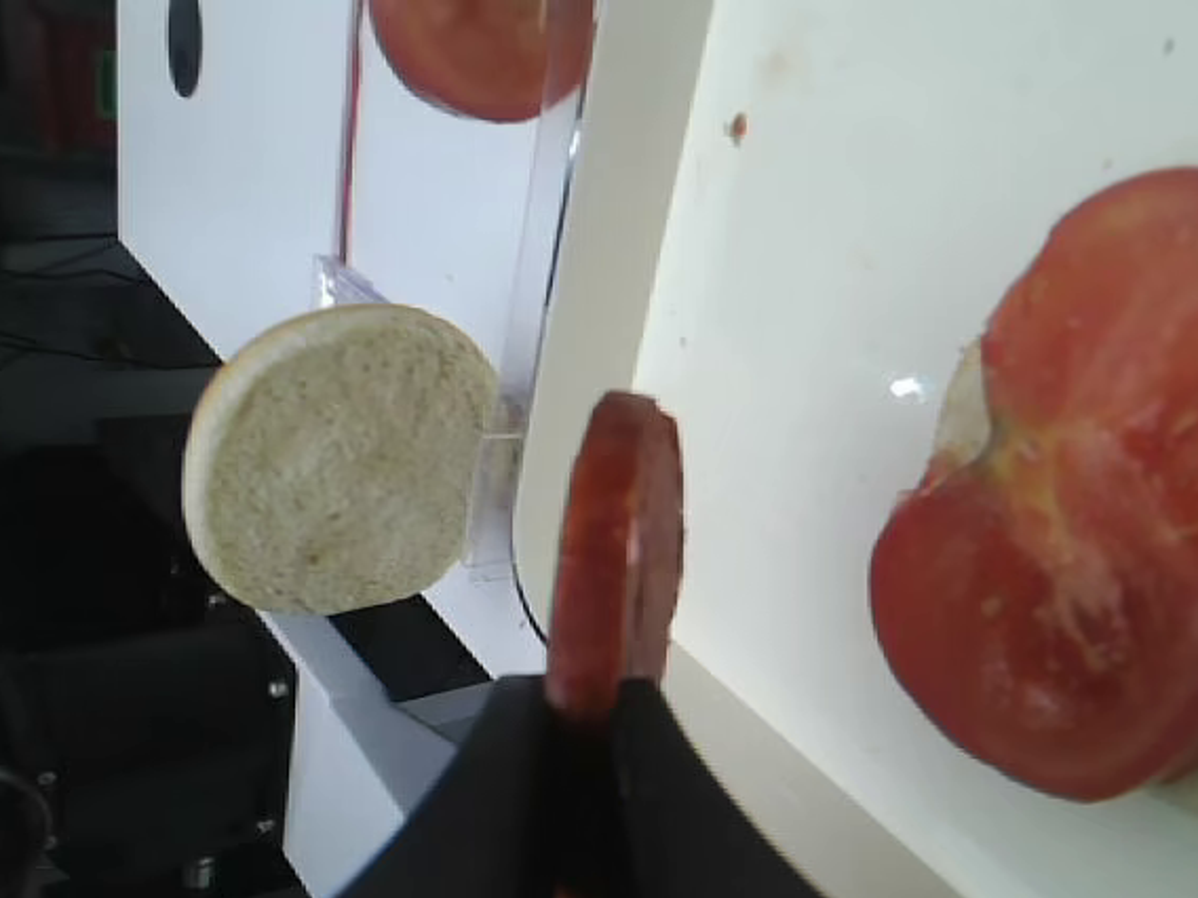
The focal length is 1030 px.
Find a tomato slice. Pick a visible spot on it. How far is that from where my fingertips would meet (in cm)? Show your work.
Where the fingertips would meet: pixel (579, 758), depth ≈ 11.9 cm
Tomato slice: pixel (1083, 593), depth ≈ 14.5 cm
Forward = object depth - fingertip depth = 14.5 - 11.9 = 2.6 cm
Right of the fingertips ≈ 7.0 cm
Down from the fingertips ≈ -1.6 cm
Distance = sqrt(forward^2 + right^2 + down^2) = sqrt(2.6^2 + 7.0^2 + (-1.6)^2) = 7.6 cm
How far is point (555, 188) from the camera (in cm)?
23.6
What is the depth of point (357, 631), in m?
0.426
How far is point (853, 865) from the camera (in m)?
0.204
